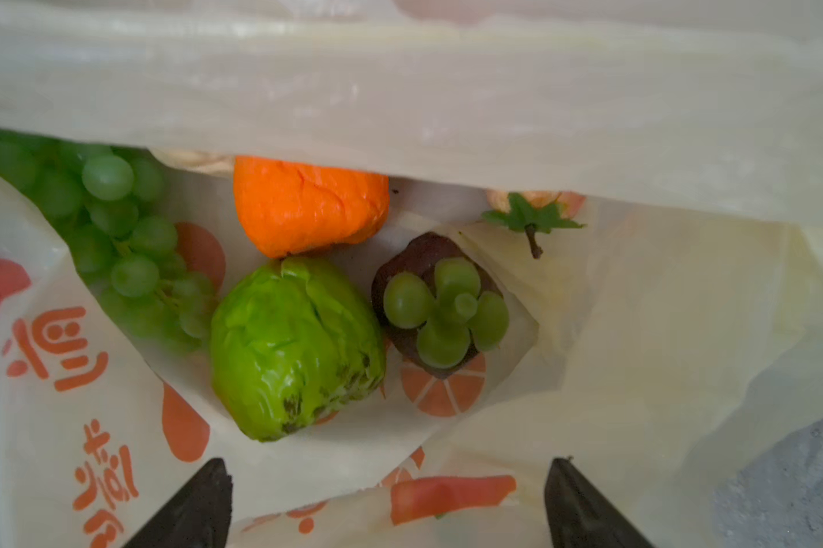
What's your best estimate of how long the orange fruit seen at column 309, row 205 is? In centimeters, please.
approx. 6.0 cm
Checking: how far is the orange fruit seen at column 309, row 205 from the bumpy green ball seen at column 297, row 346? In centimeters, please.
approx. 4.9 cm
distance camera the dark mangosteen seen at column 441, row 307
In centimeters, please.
approx. 15.3 cm
